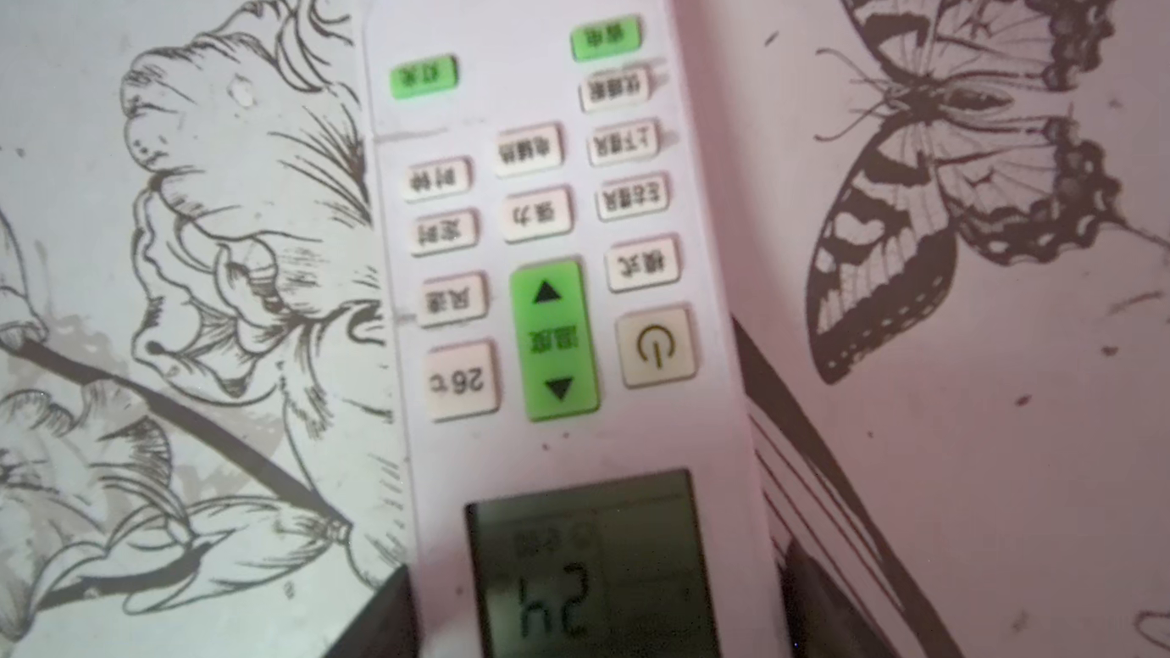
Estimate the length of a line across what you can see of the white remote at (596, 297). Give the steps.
Real size ≈ 5.3 cm
Edge pixels: (394, 327), (720, 280)
Size in pixels = √((720 - 394)² + (327 - 280)²) = 329 px
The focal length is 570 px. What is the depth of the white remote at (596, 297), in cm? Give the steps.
Depth = focal length × real size / size in pixels = 570 × 5.3 / 329 = 9.2 cm
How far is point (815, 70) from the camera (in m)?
0.11
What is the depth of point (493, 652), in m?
0.09
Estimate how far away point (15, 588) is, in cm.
10.9
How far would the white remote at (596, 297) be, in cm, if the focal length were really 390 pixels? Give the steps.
Depth = focal length × real size / size in pixels = 390 × 5.3 / 329 = 6.3 cm
